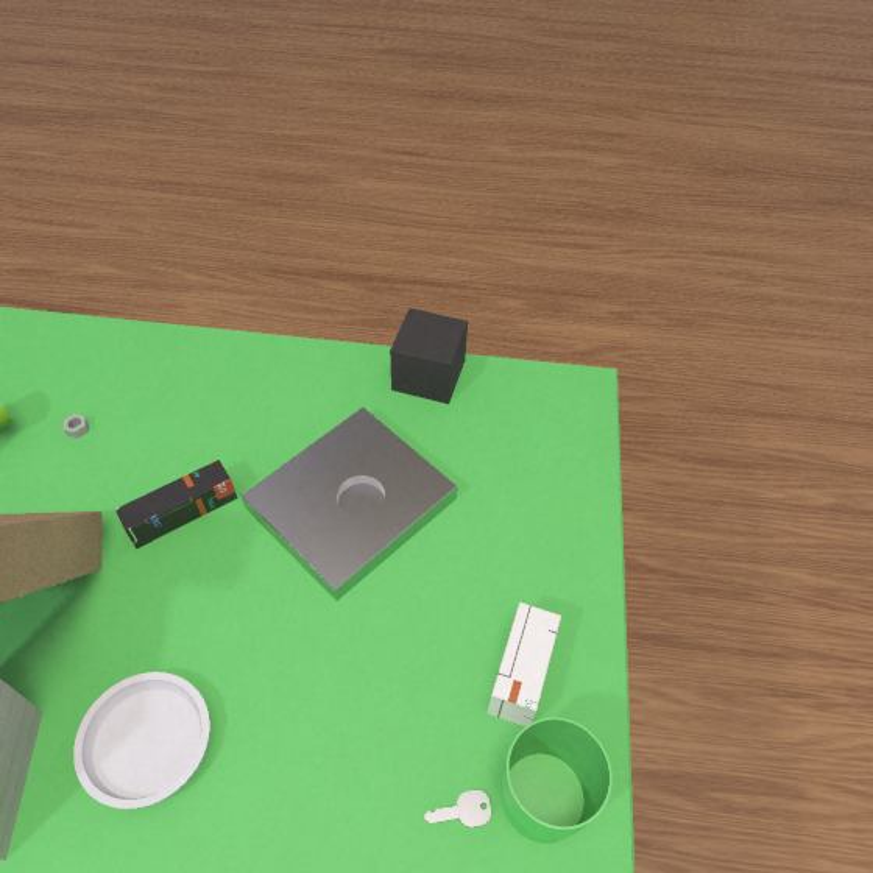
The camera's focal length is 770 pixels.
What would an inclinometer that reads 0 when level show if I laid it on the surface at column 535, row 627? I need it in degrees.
0
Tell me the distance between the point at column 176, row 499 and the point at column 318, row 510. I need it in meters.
0.099
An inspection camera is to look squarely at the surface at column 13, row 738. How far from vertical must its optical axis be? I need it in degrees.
90
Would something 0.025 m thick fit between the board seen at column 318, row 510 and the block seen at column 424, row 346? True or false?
true
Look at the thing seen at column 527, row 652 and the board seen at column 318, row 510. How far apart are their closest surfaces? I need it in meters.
0.096
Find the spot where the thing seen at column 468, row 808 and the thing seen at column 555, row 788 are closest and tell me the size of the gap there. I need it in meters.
0.007
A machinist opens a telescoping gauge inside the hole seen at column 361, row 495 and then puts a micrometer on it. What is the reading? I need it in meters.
0.035
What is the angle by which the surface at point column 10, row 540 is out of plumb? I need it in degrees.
0
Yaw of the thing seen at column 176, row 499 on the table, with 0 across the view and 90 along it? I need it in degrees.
34
